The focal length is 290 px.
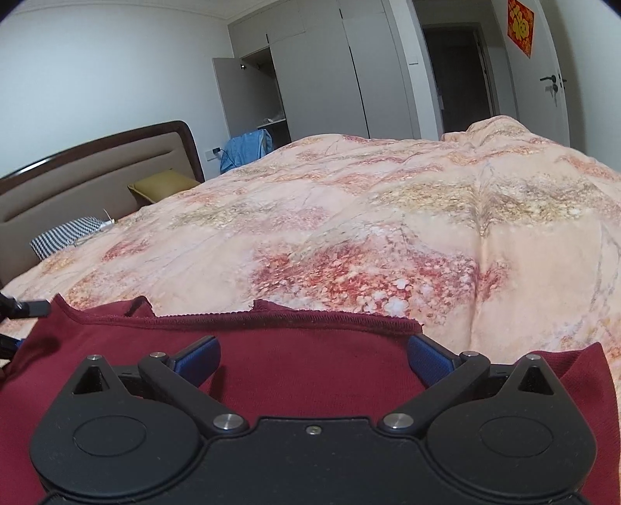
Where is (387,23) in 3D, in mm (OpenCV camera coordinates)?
(668, -2234, 1885)

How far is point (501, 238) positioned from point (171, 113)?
8.629 ft

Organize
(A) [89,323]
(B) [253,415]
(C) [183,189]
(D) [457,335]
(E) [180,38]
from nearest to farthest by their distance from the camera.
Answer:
(B) [253,415] → (D) [457,335] → (A) [89,323] → (C) [183,189] → (E) [180,38]

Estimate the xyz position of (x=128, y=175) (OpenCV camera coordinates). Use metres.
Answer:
(-1.206, -0.598, 1.536)

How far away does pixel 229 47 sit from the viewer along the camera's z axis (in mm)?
2477

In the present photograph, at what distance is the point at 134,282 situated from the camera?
1.151ft

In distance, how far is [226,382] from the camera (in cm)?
13.0

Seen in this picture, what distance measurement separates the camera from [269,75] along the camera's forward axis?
3.062m

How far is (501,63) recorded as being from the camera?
7.824ft

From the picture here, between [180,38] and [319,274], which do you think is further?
[180,38]

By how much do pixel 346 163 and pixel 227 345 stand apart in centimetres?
86.7

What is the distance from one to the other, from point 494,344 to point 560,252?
0.130 meters

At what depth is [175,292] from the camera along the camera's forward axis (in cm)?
29.5

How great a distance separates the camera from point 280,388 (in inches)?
4.75

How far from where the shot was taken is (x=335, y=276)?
0.790 feet

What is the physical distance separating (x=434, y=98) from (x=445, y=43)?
1.796 m

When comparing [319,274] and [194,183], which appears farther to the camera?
[194,183]

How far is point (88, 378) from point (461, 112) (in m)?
4.336

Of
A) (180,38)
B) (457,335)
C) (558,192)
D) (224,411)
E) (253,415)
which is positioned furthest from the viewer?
(180,38)

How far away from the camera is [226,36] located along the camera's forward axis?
2407mm

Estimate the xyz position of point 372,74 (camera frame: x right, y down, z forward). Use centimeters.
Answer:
(53.0, -178.1, 220.6)

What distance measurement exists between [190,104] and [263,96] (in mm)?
1129
